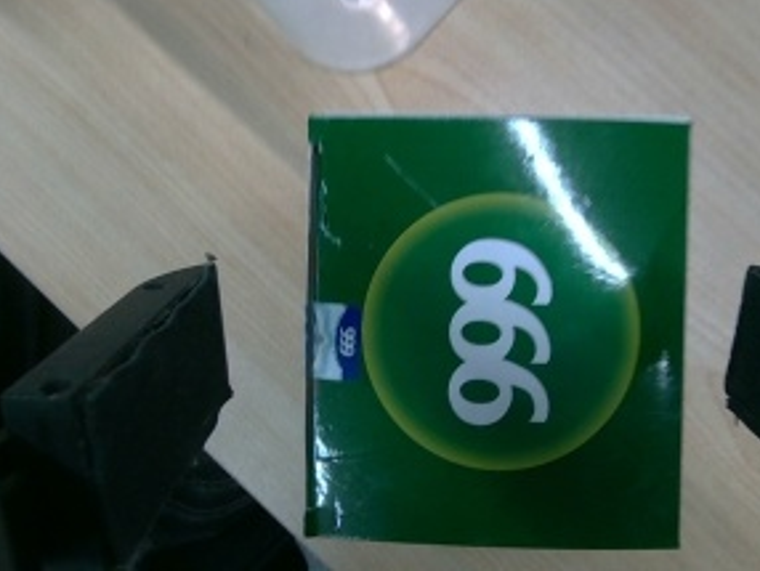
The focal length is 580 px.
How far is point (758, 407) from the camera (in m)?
0.089
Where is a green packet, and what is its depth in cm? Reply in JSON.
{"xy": [498, 264], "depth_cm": 11.1}
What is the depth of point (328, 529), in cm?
11.5
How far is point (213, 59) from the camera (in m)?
0.192
